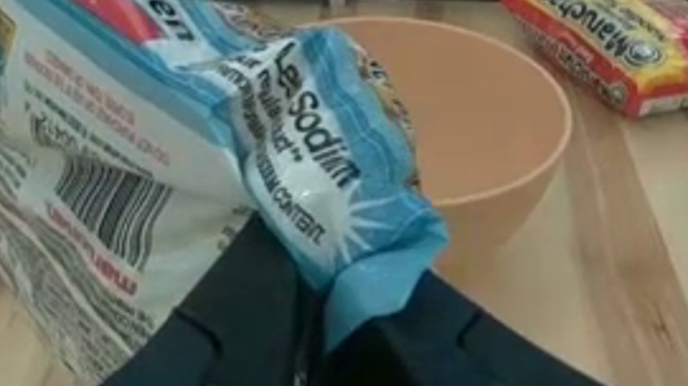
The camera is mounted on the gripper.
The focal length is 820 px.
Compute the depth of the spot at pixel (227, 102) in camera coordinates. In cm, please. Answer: 9.7
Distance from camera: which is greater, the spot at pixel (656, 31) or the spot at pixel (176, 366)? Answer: spot at pixel (656, 31)
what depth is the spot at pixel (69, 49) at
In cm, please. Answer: 11.3
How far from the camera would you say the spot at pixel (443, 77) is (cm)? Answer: 40.2
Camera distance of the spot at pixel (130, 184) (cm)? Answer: 11.0
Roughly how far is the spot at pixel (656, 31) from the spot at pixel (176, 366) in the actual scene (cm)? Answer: 47.6
